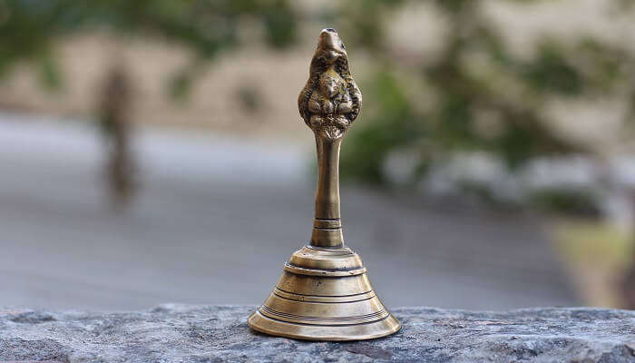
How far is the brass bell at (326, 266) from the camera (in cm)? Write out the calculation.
Opposite edges: (338, 33), (269, 335)
True span ≈ 14.2 cm
Span in pixels = sqrt((338 - 269)^2 + (335 - 33)^2) = 310 px
Focal length ≈ 1580 px
Distance from the camera = focal length * true span / span in pixels = 1580 * 14.2 / 310 = 72.4 cm
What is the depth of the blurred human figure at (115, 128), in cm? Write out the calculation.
Opposite edges: (114, 64), (120, 208)
True span ≈ 20.1 cm
Span in pixels = sqrt((120 - 114)^2 + (208 - 64)^2) = 144 px
Distance from the camera = focal length * true span / span in pixels = 1580 * 20.1 / 144 = 220.5 cm
